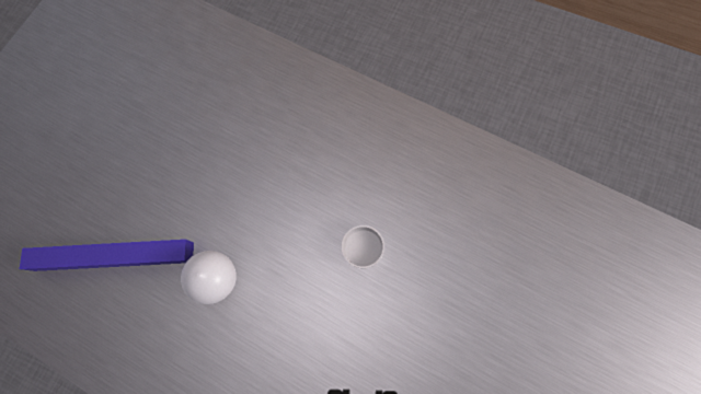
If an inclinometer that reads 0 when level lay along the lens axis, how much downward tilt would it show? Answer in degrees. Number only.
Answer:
75
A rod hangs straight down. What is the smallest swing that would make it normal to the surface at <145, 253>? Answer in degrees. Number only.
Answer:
0
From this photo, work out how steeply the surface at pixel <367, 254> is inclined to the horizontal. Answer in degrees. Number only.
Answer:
0
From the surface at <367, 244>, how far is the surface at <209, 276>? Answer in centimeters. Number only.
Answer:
12.0
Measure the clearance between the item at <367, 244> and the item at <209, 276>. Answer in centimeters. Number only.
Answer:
8.2
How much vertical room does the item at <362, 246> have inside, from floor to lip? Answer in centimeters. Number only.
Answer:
1.0
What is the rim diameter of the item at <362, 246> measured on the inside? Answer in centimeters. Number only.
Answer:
3.1
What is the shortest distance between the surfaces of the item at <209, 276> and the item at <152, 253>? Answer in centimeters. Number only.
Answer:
0.6
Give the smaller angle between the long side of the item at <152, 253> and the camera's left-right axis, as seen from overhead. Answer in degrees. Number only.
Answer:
3
